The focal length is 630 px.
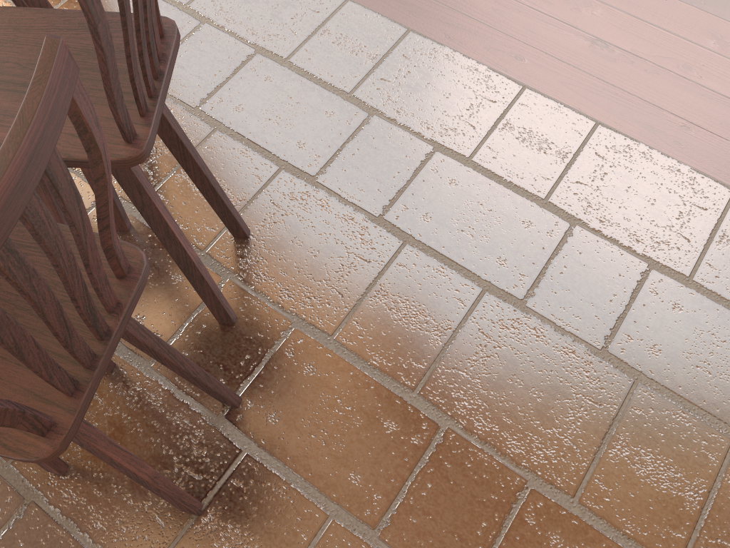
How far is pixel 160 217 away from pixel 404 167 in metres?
0.99

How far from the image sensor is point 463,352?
1.91m

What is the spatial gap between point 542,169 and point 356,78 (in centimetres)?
78

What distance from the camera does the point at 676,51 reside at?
246cm

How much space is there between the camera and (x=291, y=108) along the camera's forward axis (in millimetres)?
2332

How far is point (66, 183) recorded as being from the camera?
721 mm

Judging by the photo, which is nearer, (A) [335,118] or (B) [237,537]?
(B) [237,537]

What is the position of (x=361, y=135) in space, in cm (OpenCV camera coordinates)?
(-1, -50, 228)

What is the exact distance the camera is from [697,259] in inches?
80.8

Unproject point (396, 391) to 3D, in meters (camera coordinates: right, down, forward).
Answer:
(0.09, 0.34, 1.86)

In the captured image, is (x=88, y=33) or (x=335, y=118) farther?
(x=335, y=118)

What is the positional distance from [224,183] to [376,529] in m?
1.23

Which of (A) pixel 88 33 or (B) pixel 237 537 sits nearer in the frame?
(A) pixel 88 33

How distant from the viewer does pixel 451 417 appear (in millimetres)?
1820

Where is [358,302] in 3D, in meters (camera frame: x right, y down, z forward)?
(-0.02, 0.09, 1.98)

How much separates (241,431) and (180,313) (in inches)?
16.7

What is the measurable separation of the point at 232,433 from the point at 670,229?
1.55 meters

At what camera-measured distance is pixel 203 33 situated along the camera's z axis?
98.4 inches

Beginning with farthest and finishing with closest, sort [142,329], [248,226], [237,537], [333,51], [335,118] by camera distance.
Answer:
[333,51] > [335,118] > [248,226] > [237,537] > [142,329]

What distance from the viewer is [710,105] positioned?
2.34m

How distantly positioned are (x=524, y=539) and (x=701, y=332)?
847mm

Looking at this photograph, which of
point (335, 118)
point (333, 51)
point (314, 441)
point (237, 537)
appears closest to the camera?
point (237, 537)

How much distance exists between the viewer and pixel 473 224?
2111 mm
